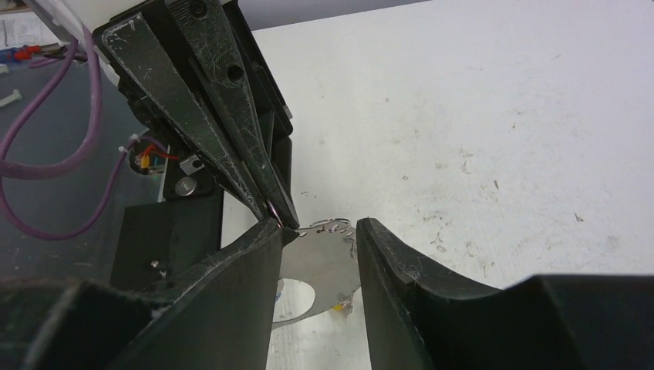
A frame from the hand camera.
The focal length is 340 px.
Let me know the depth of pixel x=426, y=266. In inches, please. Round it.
Around 4 inches.
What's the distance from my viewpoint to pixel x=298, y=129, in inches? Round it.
Around 19 inches.
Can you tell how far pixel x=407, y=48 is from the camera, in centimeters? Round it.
I'd estimate 55 centimeters.
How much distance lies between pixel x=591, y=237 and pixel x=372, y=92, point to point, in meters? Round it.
0.33 meters
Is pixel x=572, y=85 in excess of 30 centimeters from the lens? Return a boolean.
true
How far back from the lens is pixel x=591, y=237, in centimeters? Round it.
I'd estimate 36 centimeters.
